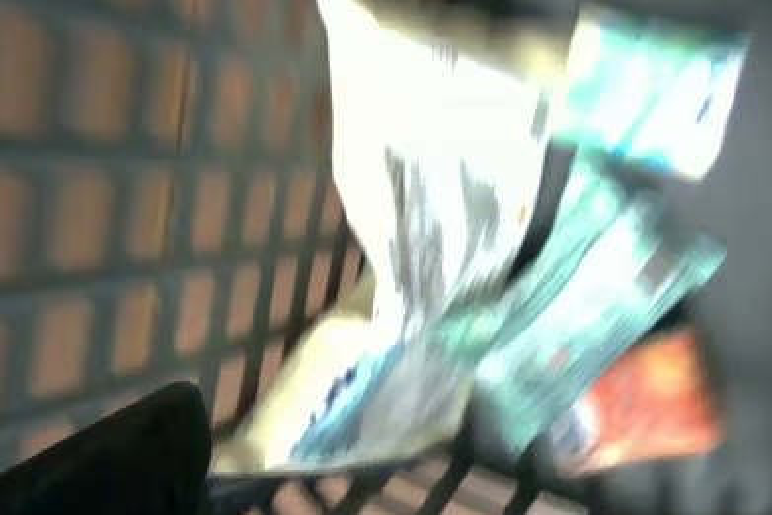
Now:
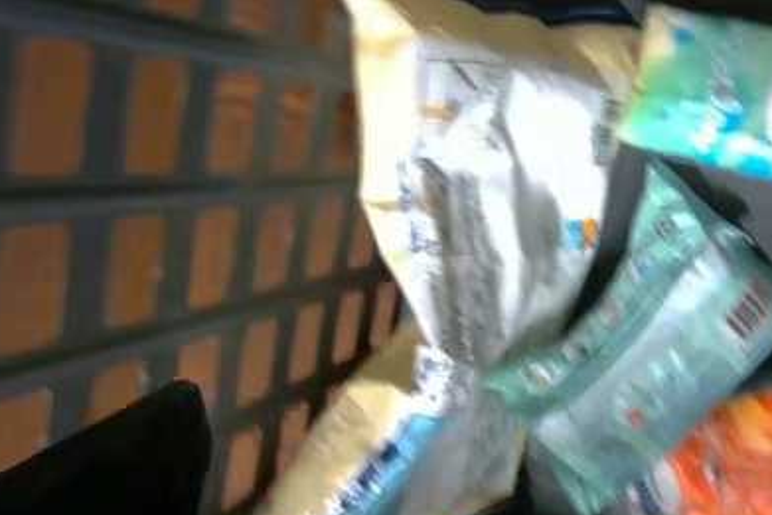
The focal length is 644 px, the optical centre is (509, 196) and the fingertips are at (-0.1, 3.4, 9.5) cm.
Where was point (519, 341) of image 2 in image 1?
[461, 295]
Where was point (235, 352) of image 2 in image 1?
[227, 292]
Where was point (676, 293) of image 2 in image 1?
[592, 260]
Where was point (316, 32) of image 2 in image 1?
[298, 37]
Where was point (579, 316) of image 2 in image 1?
[513, 278]
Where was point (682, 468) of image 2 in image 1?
[598, 406]
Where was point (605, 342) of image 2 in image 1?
[532, 298]
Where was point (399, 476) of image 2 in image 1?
[358, 397]
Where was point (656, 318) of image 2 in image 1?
[575, 279]
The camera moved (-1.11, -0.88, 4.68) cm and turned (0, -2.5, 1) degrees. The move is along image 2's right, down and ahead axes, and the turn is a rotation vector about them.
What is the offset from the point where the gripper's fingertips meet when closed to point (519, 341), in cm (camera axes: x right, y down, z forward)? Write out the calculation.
In image 1: (461, 295)
Lens distortion: small
With the camera's turn undone = (461, 295) rotated by (0, 2.5, -1) degrees = (491, 295)
Disparity in y = 295 - 341 = -46 px
Pixels from centre = 295 - 196 = 99 px
Depth = (focal length × move down - pixels from centre × move ahead) / disparity = (644 × (-0.88) - 99 × 4.68) / (-46) = (-566.72 - 463.32) / (-46) = -1030.04 / (-46) = 22.4 cm
Right of the camera = (x - centre x) × depth / focal length = (519 - 509) × 22.4 / 644 = 0.3 cm
Down from the camera = (y - centre y) × depth / focal length = (341 - 196) × 22.4 / 644 = 5.0 cm
Offset = (right, down, depth) - fingertips = (0.3, 5.0, 22.4) - (-0.1, 3.4, 9.5) = (0.4, 1.6, 12.9) cm
Between the fingers? no
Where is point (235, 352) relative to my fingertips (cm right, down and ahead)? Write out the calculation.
In image 1: (227, 292)
Lens distortion: small
With the camera's turn undone = (227, 292) rotated by (0, 2.5, -1) degrees = (262, 295)
Disparity in y = 295 - 352 = -57 px
Pixels from centre = 295 - 196 = 99 px
Depth = (focal length × move down - pixels from centre × move ahead) / disparity = (644 × (-0.88) - 99 × 4.68) / (-57) = (-566.72 - 463.32) / (-57) = -1030.04 / (-57) = 18.1 cm
Right of the camera = (x - centre x) × depth / focal length = (235 - 509) × 18.1 / 644 = -7.7 cm
Down from the camera = (y - centre y) × depth / focal length = (352 - 196) × 18.1 / 644 = 4.4 cm
Offset = (right, down, depth) - fingertips = (-7.7, 4.4, 18.1) - (-0.1, 3.4, 9.5) = (-7.6, 1.0, 8.6) cm
Between the fingers? no
